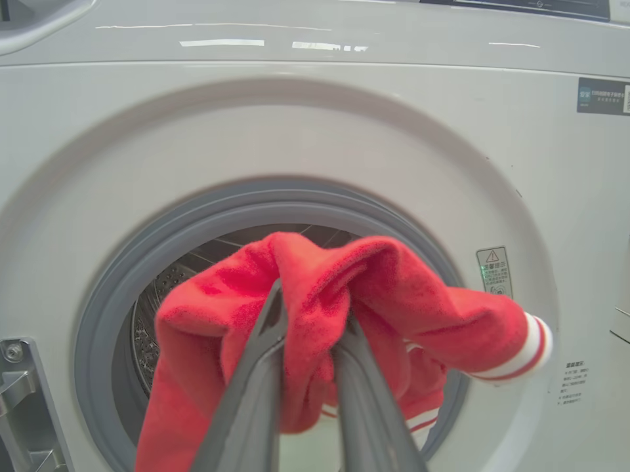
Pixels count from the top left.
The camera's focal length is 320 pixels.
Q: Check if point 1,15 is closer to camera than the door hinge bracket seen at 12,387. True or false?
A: true
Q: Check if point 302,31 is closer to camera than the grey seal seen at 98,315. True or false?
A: true
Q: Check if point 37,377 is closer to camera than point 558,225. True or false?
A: true
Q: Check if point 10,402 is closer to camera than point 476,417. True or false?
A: true
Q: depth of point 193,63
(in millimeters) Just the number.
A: 173
